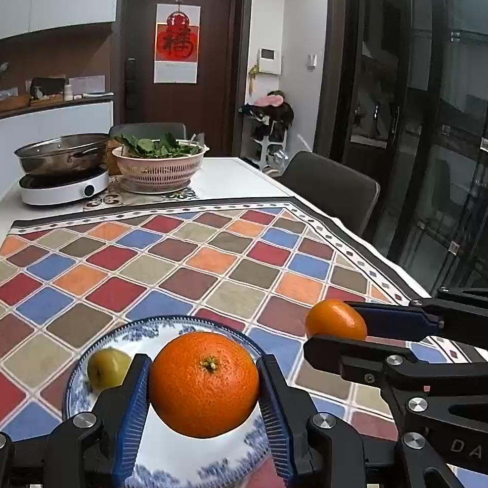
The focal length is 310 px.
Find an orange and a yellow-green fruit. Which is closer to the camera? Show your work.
Orange: at (203, 376), depth ~ 9.4 cm
Yellow-green fruit: at (107, 367), depth ~ 27.0 cm
Compare the depths: 9.4 < 27.0
Closer to the camera: orange
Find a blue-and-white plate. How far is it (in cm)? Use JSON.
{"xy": [175, 466], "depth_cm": 23.1}
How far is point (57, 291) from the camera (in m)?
0.429
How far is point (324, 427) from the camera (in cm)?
7.3
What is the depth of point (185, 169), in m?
0.721
